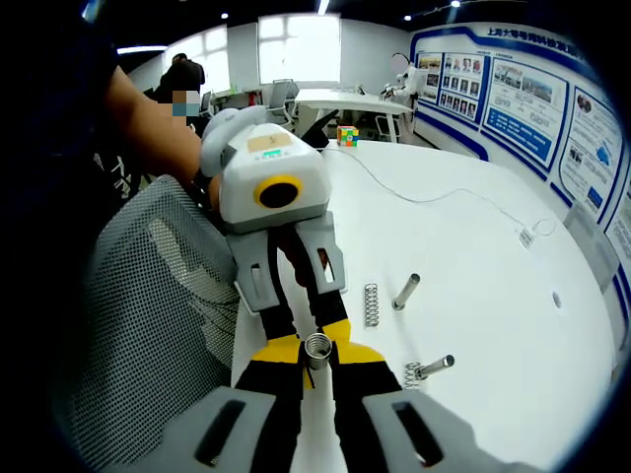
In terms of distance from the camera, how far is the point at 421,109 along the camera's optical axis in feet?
10.108

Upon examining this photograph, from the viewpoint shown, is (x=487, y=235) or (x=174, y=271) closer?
(x=174, y=271)

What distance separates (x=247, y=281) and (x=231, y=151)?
8.7 cm

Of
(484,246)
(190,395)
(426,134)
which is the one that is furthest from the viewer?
(426,134)

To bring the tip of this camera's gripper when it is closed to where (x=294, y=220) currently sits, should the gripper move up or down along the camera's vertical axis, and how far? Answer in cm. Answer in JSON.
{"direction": "up", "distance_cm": 7.9}

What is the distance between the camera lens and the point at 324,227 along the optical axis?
160 millimetres

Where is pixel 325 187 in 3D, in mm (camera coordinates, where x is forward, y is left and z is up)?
(128, -4, 35)

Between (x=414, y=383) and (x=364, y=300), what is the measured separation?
0.390 feet

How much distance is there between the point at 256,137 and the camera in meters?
0.108

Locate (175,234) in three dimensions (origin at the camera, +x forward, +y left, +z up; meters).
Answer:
(0.188, 0.156, 0.010)

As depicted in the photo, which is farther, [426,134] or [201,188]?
[426,134]

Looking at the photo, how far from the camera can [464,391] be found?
14.5cm

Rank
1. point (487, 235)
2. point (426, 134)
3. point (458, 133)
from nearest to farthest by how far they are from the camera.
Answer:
point (487, 235)
point (458, 133)
point (426, 134)

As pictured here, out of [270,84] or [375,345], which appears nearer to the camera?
[375,345]

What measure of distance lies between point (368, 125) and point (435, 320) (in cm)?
254.6

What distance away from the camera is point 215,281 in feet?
0.775

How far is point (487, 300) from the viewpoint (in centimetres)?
22.8

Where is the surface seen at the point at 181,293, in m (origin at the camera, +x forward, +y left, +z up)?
(0.181, 0.145, -0.053)

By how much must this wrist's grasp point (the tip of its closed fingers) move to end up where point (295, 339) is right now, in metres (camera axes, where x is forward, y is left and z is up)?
(0.006, 0.020, -0.004)

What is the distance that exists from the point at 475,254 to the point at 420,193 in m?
0.189

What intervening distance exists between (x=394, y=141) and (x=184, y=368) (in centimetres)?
233.9

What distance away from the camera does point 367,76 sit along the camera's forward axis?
3134 mm

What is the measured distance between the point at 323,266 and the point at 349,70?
4596 millimetres

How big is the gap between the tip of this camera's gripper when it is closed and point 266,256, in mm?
70

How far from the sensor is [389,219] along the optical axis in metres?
0.350

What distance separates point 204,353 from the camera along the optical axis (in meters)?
0.181

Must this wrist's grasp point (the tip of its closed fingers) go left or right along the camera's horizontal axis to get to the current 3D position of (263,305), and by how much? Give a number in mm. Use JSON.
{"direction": "left", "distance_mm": 42}
